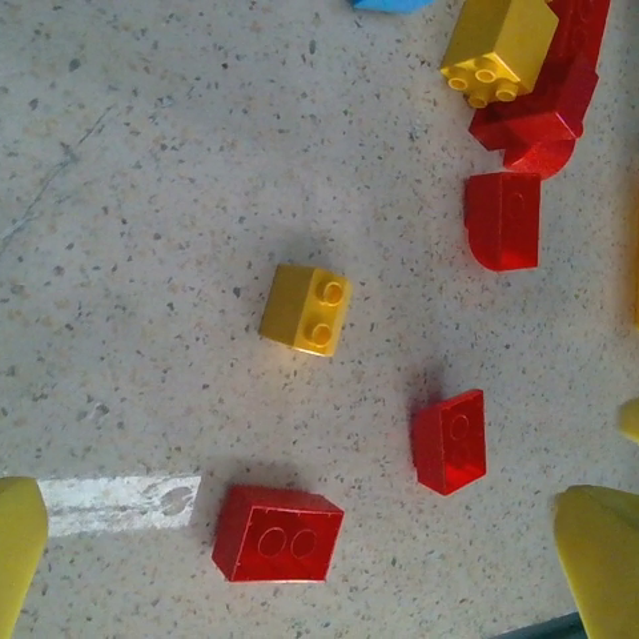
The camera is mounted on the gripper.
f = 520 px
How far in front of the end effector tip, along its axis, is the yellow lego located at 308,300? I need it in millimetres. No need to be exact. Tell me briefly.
Still 109 mm.
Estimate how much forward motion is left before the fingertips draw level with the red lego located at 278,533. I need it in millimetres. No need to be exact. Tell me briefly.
Looks like 80 mm.
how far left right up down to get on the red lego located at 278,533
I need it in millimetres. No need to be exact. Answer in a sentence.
Adjust 8 mm to the left and 100 mm down.
